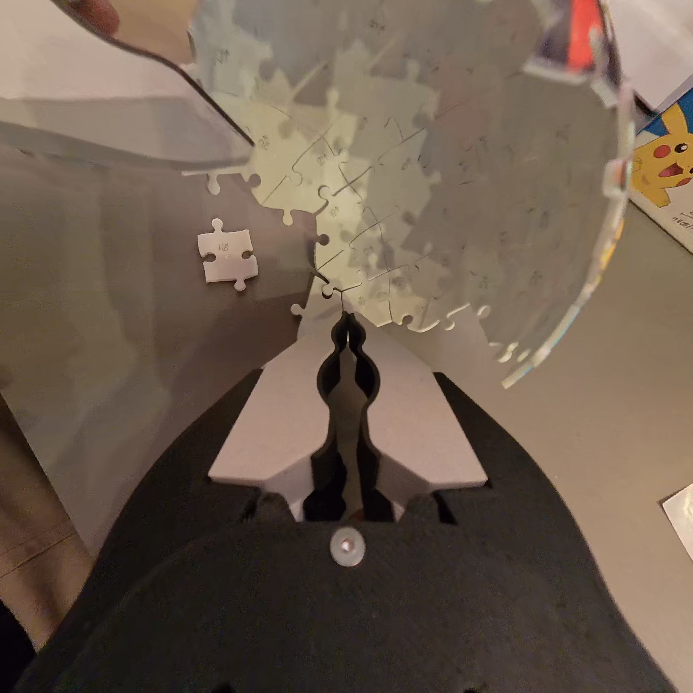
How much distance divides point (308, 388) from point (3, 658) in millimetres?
168

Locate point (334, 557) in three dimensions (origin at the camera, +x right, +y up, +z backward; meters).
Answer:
(-0.002, -0.035, -0.049)

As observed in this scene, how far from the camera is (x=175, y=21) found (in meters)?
0.180

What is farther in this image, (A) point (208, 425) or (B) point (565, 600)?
(A) point (208, 425)

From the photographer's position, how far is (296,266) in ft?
0.523

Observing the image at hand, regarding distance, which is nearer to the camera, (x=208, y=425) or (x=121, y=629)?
(x=121, y=629)

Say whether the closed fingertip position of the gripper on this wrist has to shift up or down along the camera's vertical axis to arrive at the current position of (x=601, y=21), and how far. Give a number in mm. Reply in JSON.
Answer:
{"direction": "up", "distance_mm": 43}

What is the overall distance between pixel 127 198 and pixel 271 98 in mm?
115

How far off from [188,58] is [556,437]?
30.4cm

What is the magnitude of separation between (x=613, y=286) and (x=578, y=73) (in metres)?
0.160

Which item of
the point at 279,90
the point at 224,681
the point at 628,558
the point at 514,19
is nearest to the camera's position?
the point at 224,681

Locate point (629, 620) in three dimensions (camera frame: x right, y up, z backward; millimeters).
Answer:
(135, -131, -139)

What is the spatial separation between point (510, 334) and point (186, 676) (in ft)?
0.326

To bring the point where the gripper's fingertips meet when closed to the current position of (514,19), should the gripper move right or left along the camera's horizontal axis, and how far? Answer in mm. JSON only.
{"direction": "right", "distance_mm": 33}

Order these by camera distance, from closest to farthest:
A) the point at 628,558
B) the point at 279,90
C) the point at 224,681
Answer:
the point at 224,681
the point at 279,90
the point at 628,558

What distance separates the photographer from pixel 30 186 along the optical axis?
156 mm

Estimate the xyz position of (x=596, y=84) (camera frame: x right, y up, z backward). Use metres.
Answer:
(0.047, 0.050, -0.055)

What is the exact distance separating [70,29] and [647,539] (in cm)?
27.3

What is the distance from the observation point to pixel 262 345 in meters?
0.151

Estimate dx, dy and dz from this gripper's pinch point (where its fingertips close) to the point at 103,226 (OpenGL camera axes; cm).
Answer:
(-13.0, 5.0, -0.3)

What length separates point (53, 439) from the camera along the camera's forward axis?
136 millimetres

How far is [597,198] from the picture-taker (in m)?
0.059

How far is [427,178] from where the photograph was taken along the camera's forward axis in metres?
0.103

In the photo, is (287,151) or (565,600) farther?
(287,151)

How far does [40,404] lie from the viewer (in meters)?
0.138

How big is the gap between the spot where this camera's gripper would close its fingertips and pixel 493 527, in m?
0.112

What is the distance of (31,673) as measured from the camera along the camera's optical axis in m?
0.040
